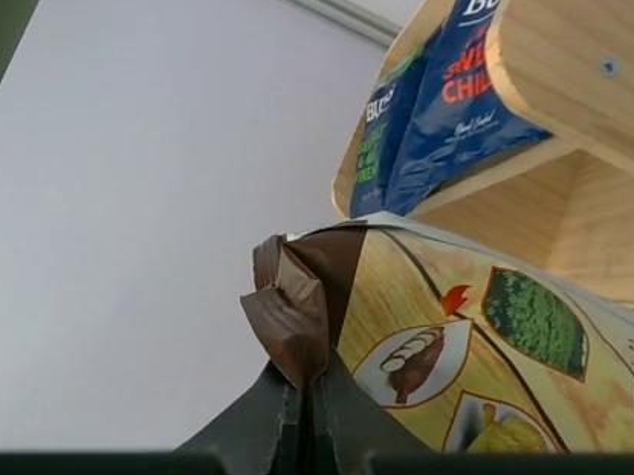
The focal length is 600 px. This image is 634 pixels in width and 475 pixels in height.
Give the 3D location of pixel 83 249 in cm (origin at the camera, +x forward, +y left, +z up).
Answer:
(81.2, 31.9, -1.7)

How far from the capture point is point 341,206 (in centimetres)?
65.9

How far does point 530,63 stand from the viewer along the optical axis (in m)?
0.29

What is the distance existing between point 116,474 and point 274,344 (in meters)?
0.09

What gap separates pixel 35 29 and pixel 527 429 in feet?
2.91

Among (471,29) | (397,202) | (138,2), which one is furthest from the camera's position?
(138,2)

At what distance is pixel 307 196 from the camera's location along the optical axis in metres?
0.87

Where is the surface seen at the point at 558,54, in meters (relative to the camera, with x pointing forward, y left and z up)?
(0.289, -0.115, 0.087)

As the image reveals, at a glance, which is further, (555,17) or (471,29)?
(471,29)

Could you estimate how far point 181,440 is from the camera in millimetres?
796

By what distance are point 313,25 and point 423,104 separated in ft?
1.82

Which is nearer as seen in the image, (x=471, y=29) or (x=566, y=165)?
(x=471, y=29)

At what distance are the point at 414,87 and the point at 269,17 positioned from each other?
421mm

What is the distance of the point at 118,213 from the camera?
82.6 cm

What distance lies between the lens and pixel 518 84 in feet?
0.93

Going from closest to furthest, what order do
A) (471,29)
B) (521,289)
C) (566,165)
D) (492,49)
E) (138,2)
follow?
(521,289) → (492,49) → (471,29) → (566,165) → (138,2)

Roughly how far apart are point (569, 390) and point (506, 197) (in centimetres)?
56.9

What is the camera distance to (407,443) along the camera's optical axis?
3.21 inches

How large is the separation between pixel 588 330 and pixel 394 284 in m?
0.06

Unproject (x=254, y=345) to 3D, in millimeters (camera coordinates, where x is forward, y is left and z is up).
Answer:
(829, 88, -152)

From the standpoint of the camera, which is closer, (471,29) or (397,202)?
(471,29)

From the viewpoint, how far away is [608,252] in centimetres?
58.8

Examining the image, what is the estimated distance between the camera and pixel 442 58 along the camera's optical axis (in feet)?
1.30
